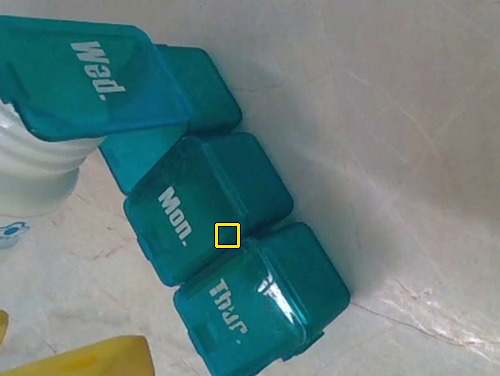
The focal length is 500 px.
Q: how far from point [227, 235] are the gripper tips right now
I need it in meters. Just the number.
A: 0.041
